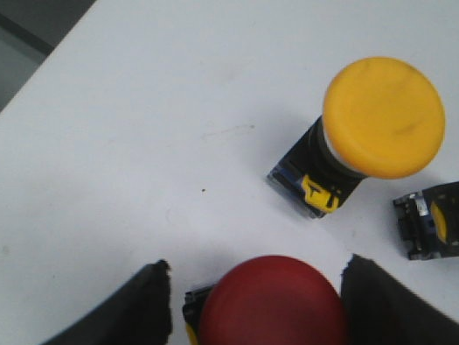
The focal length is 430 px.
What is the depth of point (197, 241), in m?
0.183
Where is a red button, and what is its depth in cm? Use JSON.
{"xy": [272, 333], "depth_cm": 10.6}
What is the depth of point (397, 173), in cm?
12.6
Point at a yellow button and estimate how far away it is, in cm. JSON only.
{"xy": [383, 113], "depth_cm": 12.7}
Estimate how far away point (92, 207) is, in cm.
17.7
